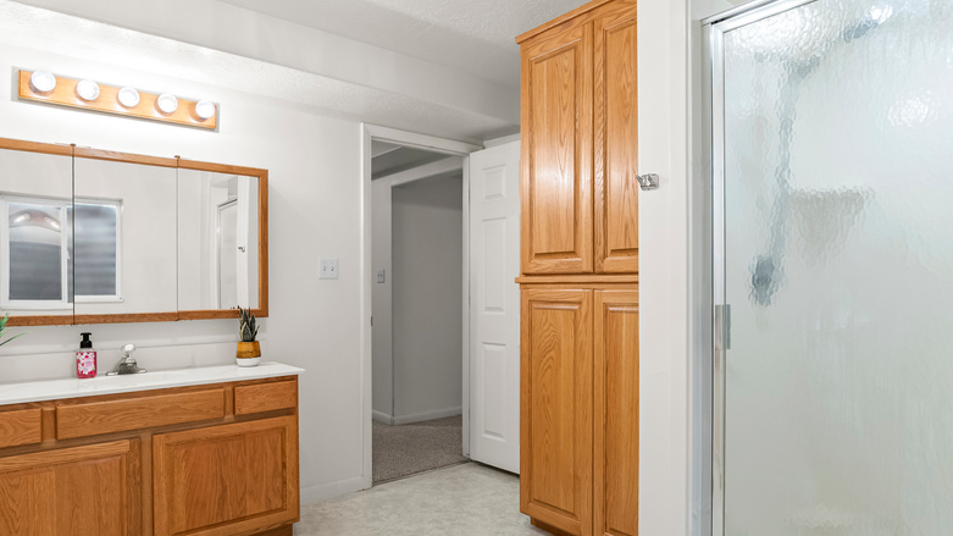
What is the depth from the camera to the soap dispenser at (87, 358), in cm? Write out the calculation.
Opposite edges: (86, 332), (86, 378)
Real size parallel to the image plane ≈ 19.0 cm
Size in the image = 378 − 332 = 46 px
Focal length ≈ 560 px
Depth = focal length × real size ÷ size in the image = 560 × 19.0 ÷ 46 = 231.3 cm
